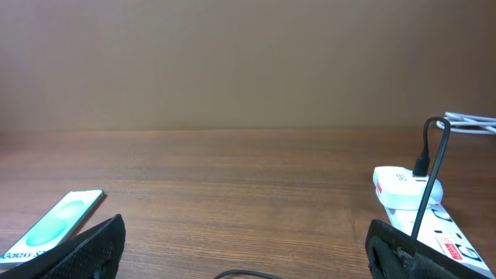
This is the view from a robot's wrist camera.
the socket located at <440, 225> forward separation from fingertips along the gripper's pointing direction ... 148 mm.
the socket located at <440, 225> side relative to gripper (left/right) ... Right.
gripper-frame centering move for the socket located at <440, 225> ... 223 mm right, 138 mm down.
